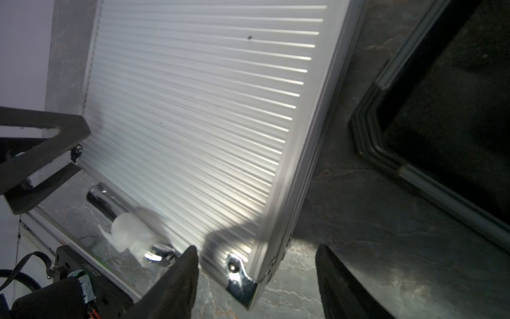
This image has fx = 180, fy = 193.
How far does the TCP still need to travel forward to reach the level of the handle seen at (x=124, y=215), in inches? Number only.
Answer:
1.0
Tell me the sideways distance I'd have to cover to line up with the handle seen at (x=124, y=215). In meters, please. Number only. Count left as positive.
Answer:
0.087
